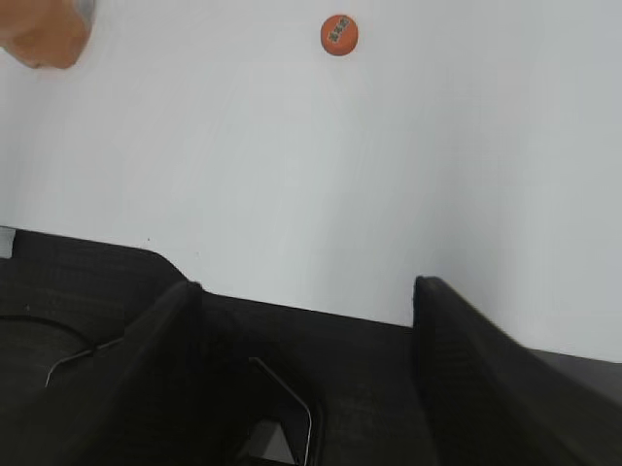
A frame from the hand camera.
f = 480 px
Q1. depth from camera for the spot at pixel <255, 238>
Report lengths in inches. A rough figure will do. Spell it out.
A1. Fourteen inches.

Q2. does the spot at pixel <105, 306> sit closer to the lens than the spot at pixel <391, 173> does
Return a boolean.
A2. False

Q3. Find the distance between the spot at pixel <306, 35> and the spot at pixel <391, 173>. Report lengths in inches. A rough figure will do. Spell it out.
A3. Five inches.

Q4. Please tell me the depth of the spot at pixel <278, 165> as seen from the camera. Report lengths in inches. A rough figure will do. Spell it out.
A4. Fourteen inches.

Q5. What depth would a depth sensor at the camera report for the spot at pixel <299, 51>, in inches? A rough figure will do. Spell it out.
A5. Fifteen inches.

